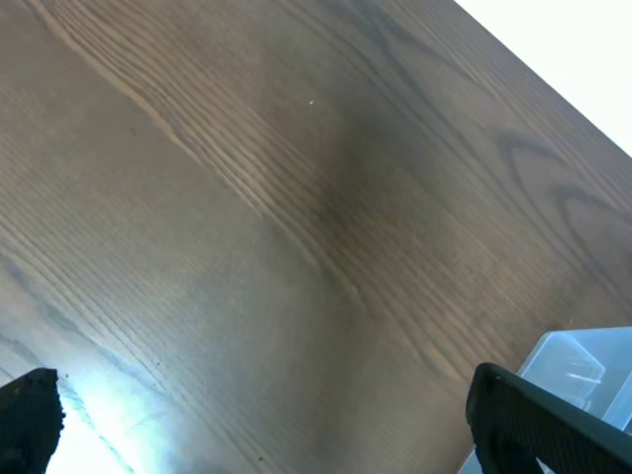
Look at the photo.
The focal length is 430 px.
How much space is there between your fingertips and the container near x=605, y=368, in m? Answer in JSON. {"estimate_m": 0.408}
